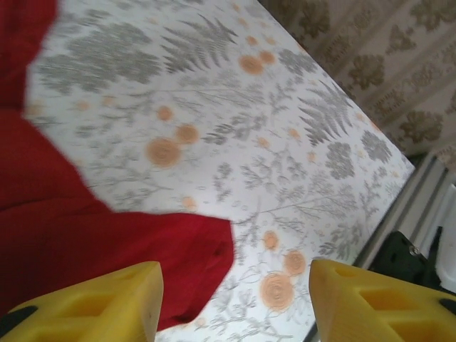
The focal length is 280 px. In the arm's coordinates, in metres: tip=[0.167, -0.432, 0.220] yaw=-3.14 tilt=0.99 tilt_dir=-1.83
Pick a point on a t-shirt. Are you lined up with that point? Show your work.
T-shirt: at (65, 235)
Where the gripper would land if lowered vertically: (157, 302)
Gap right in the picture ~ -0.088 m
Gap up in the picture ~ 0.050 m
Picture right, in the arm's axes = (cos(yaw), sin(yaw)) = (cos(-3.14), sin(-3.14)) = (-1.000, -0.002)
Picture up, in the arm's axes = (-sin(yaw), cos(yaw)) = (0.002, -1.000)
Move = gap right * picture right + gap up * picture up = -0.088 * (-1.000, -0.002) + 0.050 * (0.002, -1.000) = (0.088, -0.050) m
New position = tip + move = (0.167, -0.432) + (0.088, -0.050) = (0.255, -0.482) m
Distance to move = sqrt(0.088**2 + (-0.050)**2) = 0.101 m
Lined up (within 0.02 m)? 0.101 >= 0.02, so no
